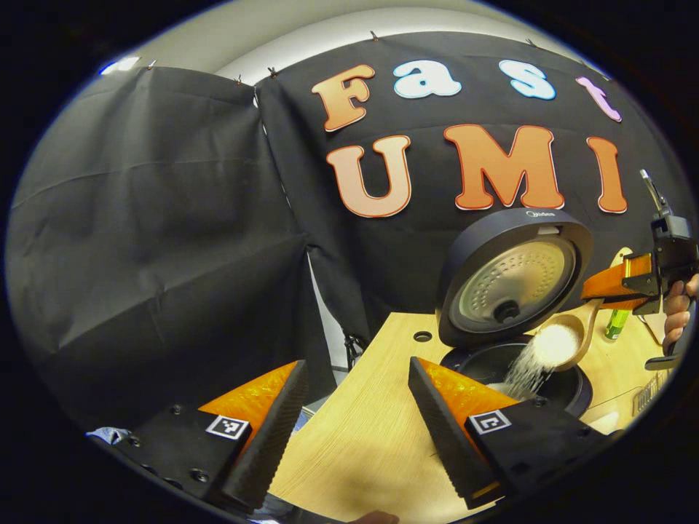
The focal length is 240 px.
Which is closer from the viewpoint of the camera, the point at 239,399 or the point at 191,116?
the point at 239,399

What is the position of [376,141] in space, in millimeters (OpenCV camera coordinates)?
(93, -486, 720)

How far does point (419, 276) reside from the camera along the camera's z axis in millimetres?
839

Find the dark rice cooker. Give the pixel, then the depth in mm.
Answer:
(515,342), 306 mm

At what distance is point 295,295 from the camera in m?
0.986

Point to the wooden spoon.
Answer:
[561, 342]

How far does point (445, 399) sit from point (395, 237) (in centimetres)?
78.1

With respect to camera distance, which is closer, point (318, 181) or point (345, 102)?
point (345, 102)

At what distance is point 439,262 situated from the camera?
76.8 cm

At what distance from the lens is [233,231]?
2.346 ft

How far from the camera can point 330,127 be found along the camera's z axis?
79.2cm

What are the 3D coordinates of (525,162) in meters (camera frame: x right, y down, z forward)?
(0.519, -0.337, 0.479)

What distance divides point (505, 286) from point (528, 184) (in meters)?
0.491

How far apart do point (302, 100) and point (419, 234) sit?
84.9 cm

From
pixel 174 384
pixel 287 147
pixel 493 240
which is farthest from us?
pixel 287 147

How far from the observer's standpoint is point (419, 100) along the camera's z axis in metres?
0.581

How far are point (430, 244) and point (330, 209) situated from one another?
461mm

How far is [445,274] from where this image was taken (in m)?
0.260

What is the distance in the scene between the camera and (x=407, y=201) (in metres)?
0.749
